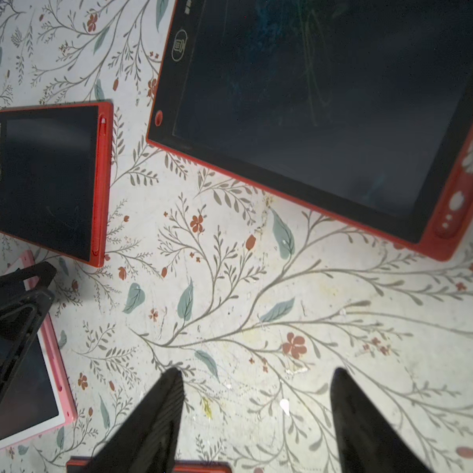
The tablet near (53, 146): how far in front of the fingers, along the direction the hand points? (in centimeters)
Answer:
about 21.7 cm
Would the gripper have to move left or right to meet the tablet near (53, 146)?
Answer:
left
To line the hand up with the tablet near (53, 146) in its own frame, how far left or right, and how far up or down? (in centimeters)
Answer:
left 21.4 cm and up 3.9 cm
